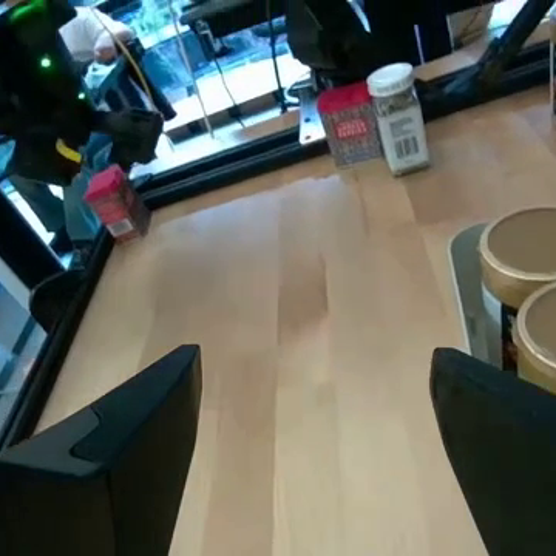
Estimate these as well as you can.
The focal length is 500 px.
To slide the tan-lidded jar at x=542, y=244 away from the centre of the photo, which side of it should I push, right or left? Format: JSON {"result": "left"}
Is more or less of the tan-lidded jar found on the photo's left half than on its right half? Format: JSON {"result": "less"}
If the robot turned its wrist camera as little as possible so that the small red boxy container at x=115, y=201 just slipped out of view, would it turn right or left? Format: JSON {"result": "right"}
